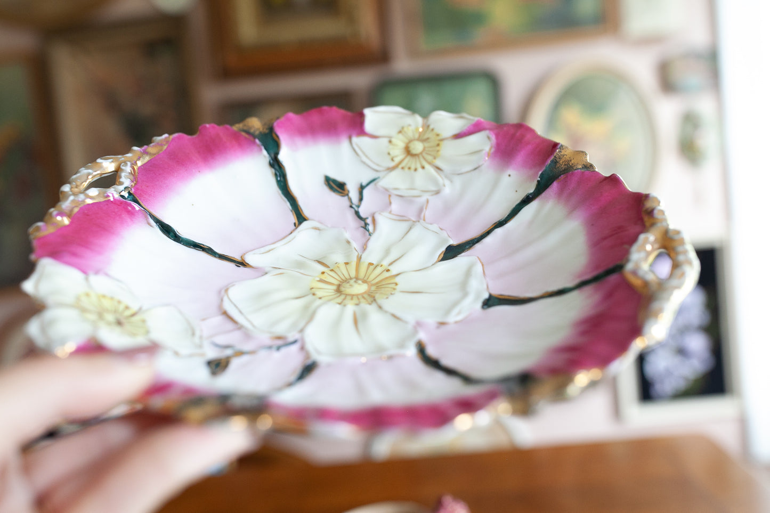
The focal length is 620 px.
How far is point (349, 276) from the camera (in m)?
0.242
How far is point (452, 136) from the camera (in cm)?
22.6
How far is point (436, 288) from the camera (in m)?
0.248
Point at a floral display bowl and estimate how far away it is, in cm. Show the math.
Position in the image: (355, 268)
Opposite edges: (36, 268), (697, 268)
Size in the image = 697 - 36 = 661 px
Actual size: about 25.0 cm
Depth = focal length * actual size / size in the image = 620 * 25.0 / 661 = 23.4 cm
